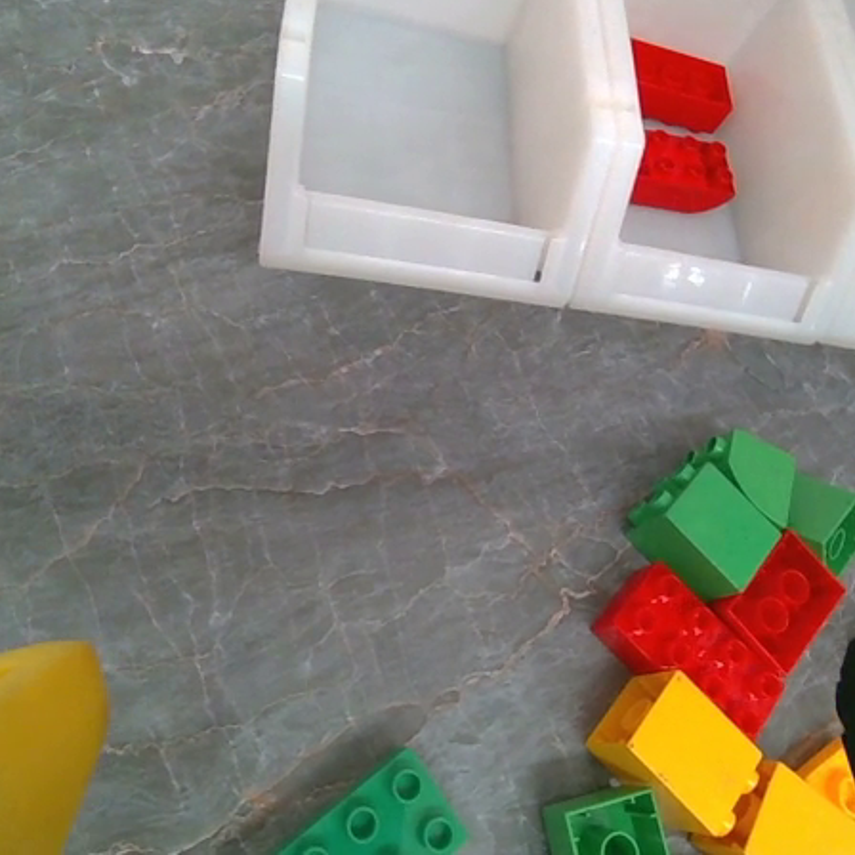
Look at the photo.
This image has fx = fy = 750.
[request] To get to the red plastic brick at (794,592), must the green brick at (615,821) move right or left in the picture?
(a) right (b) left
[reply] a
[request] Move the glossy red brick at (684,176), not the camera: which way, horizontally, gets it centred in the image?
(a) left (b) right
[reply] a
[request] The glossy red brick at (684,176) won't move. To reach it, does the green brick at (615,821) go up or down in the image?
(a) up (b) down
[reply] a
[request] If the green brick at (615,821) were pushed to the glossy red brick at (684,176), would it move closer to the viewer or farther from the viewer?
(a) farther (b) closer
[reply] a
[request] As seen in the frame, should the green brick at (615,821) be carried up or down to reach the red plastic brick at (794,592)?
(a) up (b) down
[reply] a
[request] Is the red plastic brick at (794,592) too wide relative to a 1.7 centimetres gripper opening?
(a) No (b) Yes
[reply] b
